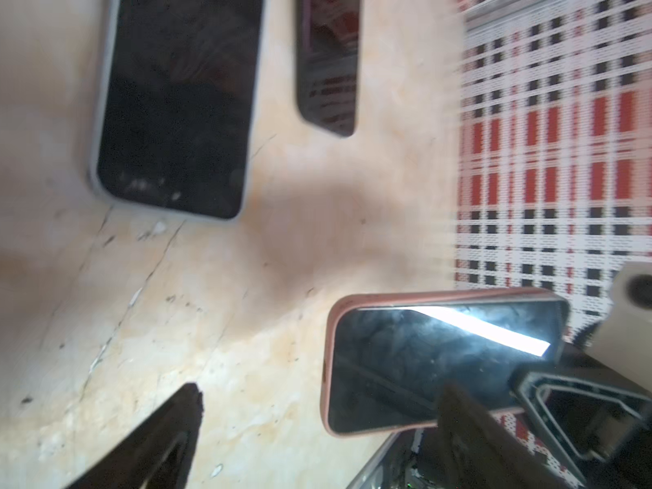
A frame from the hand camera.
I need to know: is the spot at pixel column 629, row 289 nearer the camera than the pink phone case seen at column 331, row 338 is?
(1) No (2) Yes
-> 1
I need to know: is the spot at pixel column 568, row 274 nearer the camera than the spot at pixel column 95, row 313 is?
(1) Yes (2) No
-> 2
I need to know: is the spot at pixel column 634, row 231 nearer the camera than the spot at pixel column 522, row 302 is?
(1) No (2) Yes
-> 1
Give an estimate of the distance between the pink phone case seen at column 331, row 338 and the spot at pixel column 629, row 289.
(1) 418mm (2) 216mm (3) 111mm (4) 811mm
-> 2
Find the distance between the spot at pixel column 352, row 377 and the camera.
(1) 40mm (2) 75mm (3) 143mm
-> 3
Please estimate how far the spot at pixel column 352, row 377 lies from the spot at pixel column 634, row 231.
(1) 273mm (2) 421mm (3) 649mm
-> 3
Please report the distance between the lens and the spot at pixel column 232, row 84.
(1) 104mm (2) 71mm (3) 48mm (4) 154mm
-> 4
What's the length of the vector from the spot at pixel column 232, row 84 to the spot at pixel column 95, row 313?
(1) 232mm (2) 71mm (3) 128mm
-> 3
